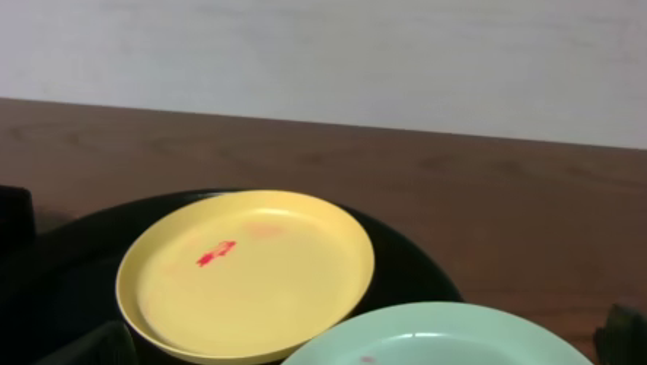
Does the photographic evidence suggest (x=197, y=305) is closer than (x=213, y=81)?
Yes

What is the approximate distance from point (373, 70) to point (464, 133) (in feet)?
0.465

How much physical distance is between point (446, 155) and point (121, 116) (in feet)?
1.444

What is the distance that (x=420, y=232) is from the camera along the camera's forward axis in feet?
1.374

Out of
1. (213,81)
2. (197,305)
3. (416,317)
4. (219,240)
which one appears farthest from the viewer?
(213,81)

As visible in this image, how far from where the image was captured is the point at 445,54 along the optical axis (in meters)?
0.557

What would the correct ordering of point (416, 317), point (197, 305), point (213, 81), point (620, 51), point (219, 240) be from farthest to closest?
point (213, 81) → point (620, 51) → point (219, 240) → point (197, 305) → point (416, 317)

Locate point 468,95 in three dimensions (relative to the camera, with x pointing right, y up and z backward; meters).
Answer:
(0.181, 0.108, -0.575)

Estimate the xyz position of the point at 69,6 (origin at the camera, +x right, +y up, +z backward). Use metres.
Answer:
(-0.330, 0.229, -0.633)

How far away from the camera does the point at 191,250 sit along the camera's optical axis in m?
0.395

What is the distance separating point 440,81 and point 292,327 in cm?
37.5

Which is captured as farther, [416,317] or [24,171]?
[24,171]

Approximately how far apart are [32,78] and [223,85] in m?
0.290

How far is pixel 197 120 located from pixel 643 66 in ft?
1.817

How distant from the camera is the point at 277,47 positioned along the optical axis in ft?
1.964

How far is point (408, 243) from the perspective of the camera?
0.386 meters

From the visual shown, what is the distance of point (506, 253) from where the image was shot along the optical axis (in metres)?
0.391

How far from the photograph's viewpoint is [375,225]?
406mm

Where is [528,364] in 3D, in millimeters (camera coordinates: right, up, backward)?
(116, -102, -259)

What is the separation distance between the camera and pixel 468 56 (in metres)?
0.552

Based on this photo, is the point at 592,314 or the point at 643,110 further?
the point at 643,110

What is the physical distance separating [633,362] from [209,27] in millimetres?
605

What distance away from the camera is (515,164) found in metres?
0.530
